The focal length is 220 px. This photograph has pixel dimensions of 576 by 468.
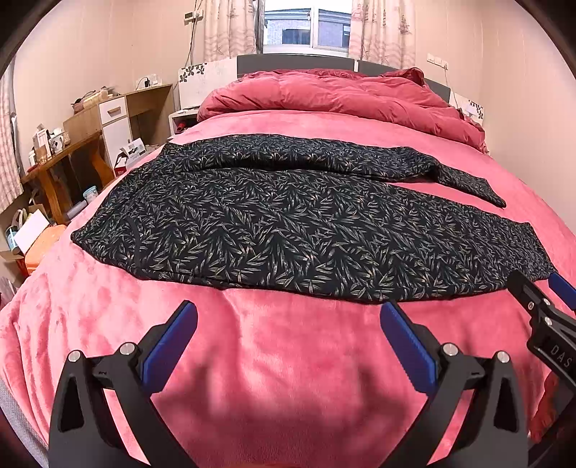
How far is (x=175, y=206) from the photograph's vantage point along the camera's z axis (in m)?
0.24

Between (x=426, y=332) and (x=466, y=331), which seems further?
(x=466, y=331)

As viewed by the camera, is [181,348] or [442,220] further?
[442,220]

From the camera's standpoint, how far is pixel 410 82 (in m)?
1.10

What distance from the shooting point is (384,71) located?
126.3 centimetres

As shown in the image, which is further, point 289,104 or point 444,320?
point 289,104

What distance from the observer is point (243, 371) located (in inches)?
5.32

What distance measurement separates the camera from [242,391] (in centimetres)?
12.3

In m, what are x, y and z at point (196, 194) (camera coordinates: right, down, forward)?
(-0.121, -0.064, 0.273)

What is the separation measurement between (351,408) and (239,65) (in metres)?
1.95

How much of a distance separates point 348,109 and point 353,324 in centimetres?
102.9

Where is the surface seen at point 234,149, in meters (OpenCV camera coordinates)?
(-0.092, -0.162, 0.355)

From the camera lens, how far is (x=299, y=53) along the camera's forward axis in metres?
1.27

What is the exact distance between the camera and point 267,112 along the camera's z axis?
836mm

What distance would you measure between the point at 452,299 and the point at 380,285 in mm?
91

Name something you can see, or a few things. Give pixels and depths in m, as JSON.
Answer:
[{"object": "pink blanket", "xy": [288, 360], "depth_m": 0.144}, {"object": "bunched red duvet", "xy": [342, 97], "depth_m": 0.877}]

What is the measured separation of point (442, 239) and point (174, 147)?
54.3 cm

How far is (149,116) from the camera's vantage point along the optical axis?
1.57 metres
